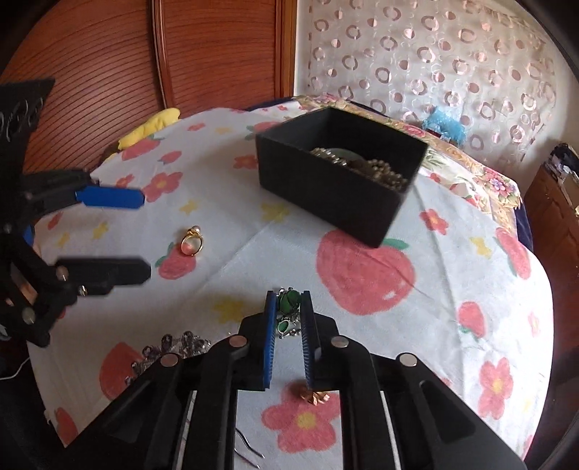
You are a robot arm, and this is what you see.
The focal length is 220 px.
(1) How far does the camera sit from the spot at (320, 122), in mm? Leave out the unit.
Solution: 231
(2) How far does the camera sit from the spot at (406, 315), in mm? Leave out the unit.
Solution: 134
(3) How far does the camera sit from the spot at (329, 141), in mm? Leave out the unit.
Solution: 256
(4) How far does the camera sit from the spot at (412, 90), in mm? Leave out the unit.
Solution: 1325
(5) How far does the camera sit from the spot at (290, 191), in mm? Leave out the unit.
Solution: 190
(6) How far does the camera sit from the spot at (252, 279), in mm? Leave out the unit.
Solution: 152
